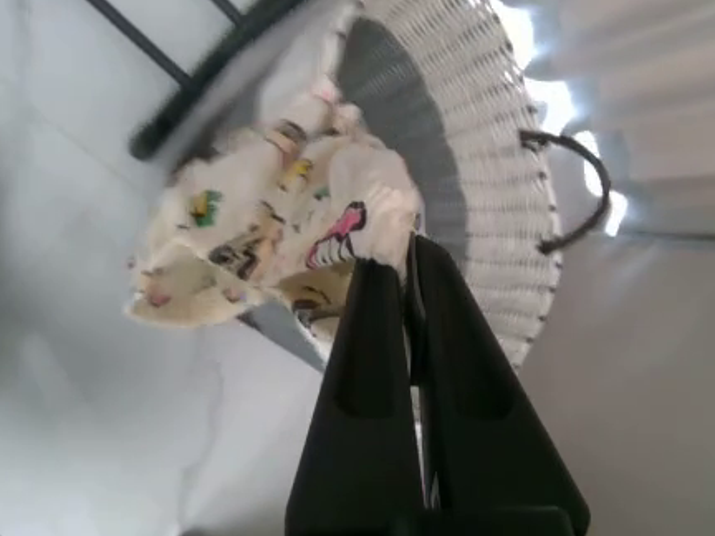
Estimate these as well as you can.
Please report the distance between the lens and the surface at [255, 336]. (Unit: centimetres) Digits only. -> 91.7
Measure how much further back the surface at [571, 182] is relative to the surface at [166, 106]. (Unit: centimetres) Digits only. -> 53.8
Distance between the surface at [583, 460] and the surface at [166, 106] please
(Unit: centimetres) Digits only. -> 103.2
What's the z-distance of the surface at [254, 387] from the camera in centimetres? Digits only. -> 92.1
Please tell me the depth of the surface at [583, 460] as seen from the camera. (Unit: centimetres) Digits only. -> 109.1
